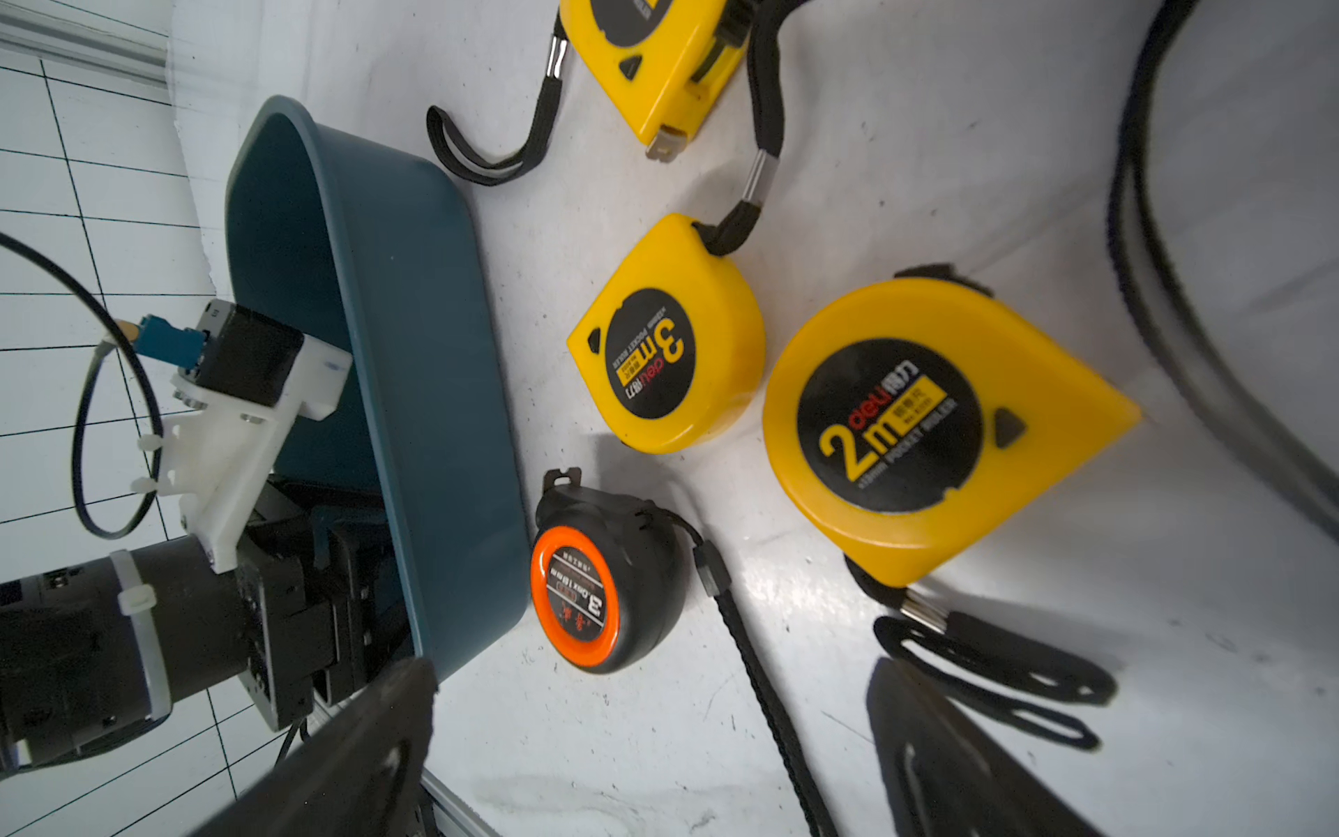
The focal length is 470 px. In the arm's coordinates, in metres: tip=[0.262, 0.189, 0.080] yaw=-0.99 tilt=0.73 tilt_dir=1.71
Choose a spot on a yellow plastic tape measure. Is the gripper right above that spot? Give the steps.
Yellow plastic tape measure: at (932, 413)
Where the gripper would land: (789, 561)
Gap right in the picture ≈ 0.039 m
Gap up in the picture ≈ 0.052 m
Picture right, in the arm's axes = (cos(yaw), sin(yaw)) = (cos(-0.99), sin(-0.99)) = (0.549, -0.836)
Picture up, in the arm's axes = (-sin(yaw), cos(yaw)) = (0.836, 0.549)
Move = gap right × picture right + gap up × picture up = 0.039 × (0.549, -0.836) + 0.052 × (0.836, 0.549) = (0.065, -0.004) m
Target = tip + move = (0.262, 0.189) + (0.065, -0.004) = (0.327, 0.185) m
Distance to move = √(0.065² + (-0.004)²) = 0.065 m
Lined up (within 0.02 m)? 0.065 ≥ 0.02, so no
